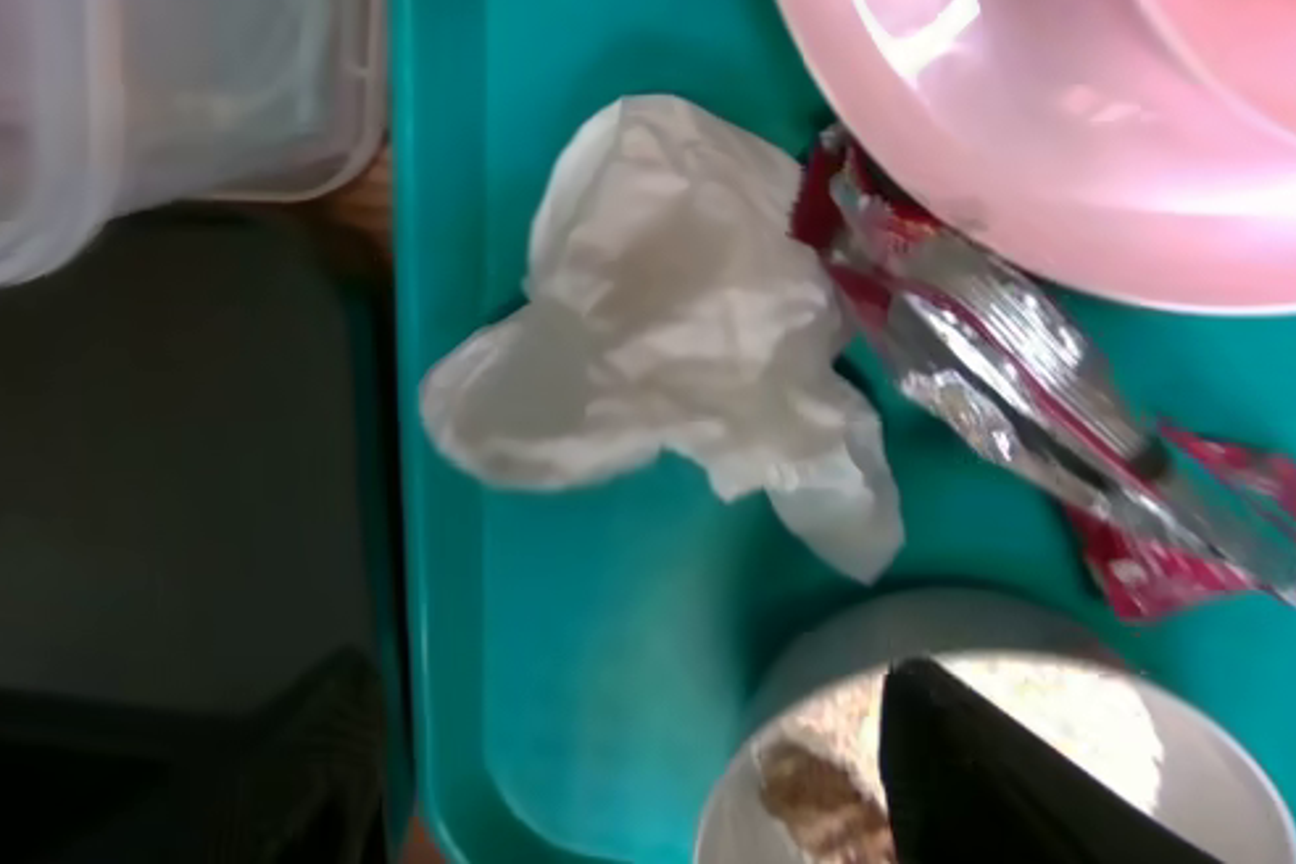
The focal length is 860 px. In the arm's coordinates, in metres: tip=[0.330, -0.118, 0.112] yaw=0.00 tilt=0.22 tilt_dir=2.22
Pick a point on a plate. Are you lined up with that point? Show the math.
Plate: at (949, 140)
Where the gripper would land: (682, 470)
Offset right in the image ≈ 0.048 m
Offset up in the image ≈ 0.060 m
Image right, in the arm's axes = (cos(yaw), sin(yaw)) = (cos(0.00), sin(0.00)) = (1.000, 0.000)
Image up, in the arm's axes = (-sin(yaw), cos(yaw)) = (0.000, 1.000)
Move = offset right × image right + offset up × image up = 0.048 × (1.000, 0.000) + 0.060 × (0.000, 1.000) = (0.048, 0.060) m
Goal = tip + move = (0.330, -0.118) + (0.048, 0.060) = (0.378, -0.058) m
Distance to move = √(0.048² + 0.060²) = 0.077 m
Lined up (within 0.02 m)? 0.077 ≥ 0.02, so no
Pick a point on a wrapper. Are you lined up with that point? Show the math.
Wrapper: at (1057, 430)
Where the gripper would land: (682, 470)
Offset right in the image ≈ 0.062 m
Offset up in the image ≈ 0.014 m
Image right, in the arm's axes = (cos(yaw), sin(yaw)) = (cos(0.00), sin(0.00)) = (1.000, 0.000)
Image up, in the arm's axes = (-sin(yaw), cos(yaw)) = (0.000, 1.000)
Move = offset right × image right + offset up × image up = 0.062 × (1.000, 0.000) + 0.014 × (0.000, 1.000) = (0.062, 0.014) m
Goal = tip + move = (0.330, -0.118) + (0.062, 0.014) = (0.392, -0.104) m
Distance to move = √(0.062² + 0.014²) = 0.064 m
Lined up (within 0.02 m)? 0.064 ≥ 0.02, so no
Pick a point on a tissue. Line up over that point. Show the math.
Tissue: at (662, 349)
Where the gripper would land: (682, 470)
Offset right in the image ≈ -0.004 m
Offset up in the image ≈ 0.024 m
Image right, in the arm's axes = (cos(yaw), sin(yaw)) = (cos(0.00), sin(0.00)) = (1.000, 0.000)
Image up, in the arm's axes = (-sin(yaw), cos(yaw)) = (0.000, 1.000)
Move = offset right × image right + offset up × image up = -0.004 × (1.000, 0.000) + 0.024 × (0.000, 1.000) = (-0.004, 0.024) m
Goal = tip + move = (0.330, -0.118) + (-0.004, 0.024) = (0.326, -0.094) m
Distance to move = √((-0.004)² + 0.024²) = 0.024 m
Lined up before moving (within 0.02 m)? 0.024 ≥ 0.02, so no
